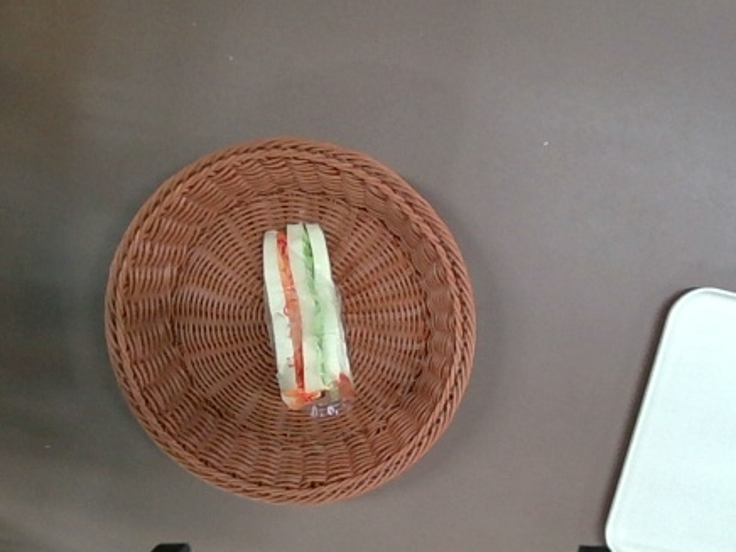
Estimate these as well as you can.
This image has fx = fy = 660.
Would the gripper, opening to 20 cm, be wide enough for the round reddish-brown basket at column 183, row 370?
no
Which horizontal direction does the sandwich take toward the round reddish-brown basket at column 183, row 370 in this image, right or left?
left
